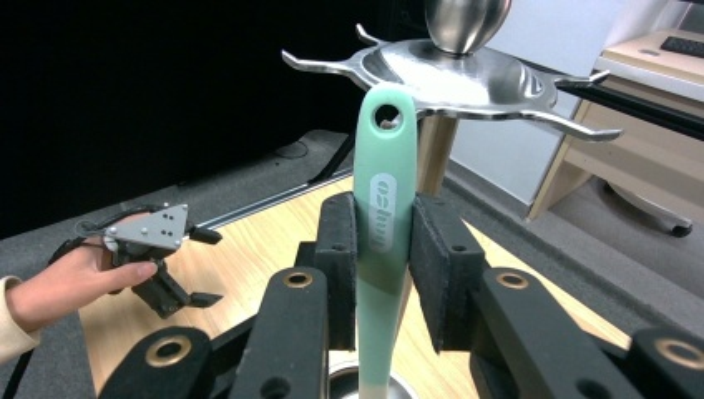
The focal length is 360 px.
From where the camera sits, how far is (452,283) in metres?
0.075

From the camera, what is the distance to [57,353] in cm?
106.6

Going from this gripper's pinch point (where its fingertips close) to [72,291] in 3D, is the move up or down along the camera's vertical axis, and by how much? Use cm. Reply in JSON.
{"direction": "down", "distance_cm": 8.5}

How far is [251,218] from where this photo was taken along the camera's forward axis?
641 mm

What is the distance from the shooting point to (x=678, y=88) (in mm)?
1029

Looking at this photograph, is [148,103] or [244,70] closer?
[148,103]

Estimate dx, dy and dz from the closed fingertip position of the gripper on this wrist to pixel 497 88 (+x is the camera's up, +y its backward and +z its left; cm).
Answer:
(4.9, -1.9, -4.5)

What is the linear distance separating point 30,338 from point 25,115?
1023 mm

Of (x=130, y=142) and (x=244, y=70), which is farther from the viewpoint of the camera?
(x=244, y=70)

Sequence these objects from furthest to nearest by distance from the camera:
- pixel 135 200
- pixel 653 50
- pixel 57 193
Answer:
pixel 135 200 → pixel 57 193 → pixel 653 50

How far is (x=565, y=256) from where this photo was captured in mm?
1427

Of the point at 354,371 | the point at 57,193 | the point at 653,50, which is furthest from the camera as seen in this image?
the point at 57,193

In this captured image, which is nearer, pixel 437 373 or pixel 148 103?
pixel 437 373

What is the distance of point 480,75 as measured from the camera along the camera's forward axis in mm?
136

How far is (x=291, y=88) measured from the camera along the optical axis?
165.5cm

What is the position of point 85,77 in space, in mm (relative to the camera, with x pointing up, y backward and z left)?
(382, -1111, 823)

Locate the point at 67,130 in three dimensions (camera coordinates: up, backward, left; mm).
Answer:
(226, -1155, 916)

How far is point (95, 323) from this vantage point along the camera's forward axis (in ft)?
1.536

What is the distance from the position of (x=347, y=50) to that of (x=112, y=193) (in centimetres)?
119.6

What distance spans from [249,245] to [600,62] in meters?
1.254

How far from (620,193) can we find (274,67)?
5.426ft

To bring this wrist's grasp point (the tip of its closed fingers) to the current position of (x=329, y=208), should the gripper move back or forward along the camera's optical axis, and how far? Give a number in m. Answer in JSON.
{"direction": "back", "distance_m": 0.017}

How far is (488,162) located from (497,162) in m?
0.043

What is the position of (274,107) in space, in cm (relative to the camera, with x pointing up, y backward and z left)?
(42.7, -165.1, 34.6)

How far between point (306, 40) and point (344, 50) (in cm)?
23.2

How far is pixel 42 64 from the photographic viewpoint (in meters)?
1.027

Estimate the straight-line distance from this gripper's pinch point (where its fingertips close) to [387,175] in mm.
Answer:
23
